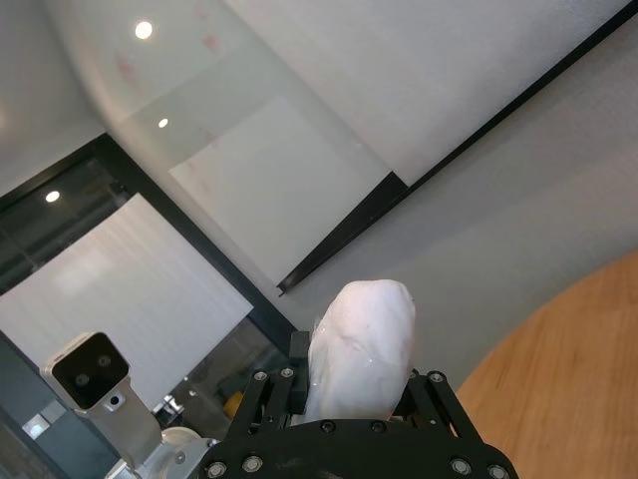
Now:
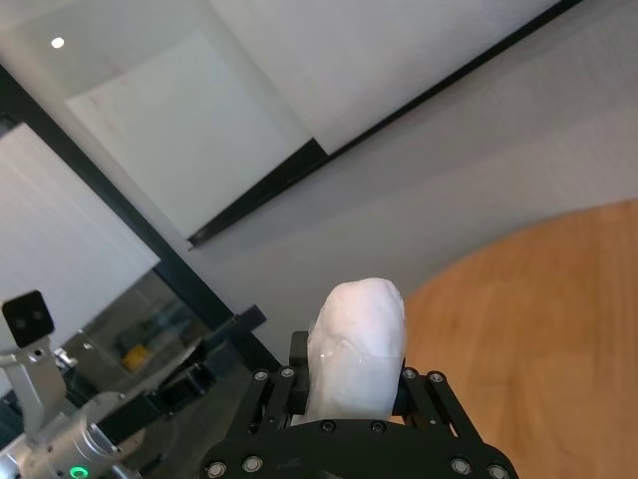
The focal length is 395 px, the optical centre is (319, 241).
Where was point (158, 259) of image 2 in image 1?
[251, 307]
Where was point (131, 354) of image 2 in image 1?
[231, 401]
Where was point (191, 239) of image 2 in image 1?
[281, 286]
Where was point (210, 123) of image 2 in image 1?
[292, 171]
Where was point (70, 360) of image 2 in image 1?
[178, 407]
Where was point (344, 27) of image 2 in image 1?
[413, 57]
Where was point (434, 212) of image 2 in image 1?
[532, 234]
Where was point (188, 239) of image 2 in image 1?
[278, 286]
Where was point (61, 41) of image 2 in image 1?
[165, 121]
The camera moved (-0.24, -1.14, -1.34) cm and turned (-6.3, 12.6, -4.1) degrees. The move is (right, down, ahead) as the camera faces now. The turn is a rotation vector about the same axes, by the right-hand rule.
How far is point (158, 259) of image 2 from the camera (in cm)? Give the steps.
In image 1: (251, 307)
Lens distortion: small
Without the rotation = (251, 307) rotated by (6.3, -12.6, 4.1) degrees = (155, 257)
Parallax in x = 155 − 158 = -3 px, too small to triangulate
Depth ≈ 226.6 cm
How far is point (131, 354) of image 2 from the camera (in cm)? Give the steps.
In image 1: (231, 401)
Lens distortion: small
Without the rotation = (231, 401) rotated by (6.3, -12.6, 4.1) degrees = (128, 353)
Parallax in x = 128 − 131 = -3 px, too small to triangulate
Depth ≈ 225.0 cm
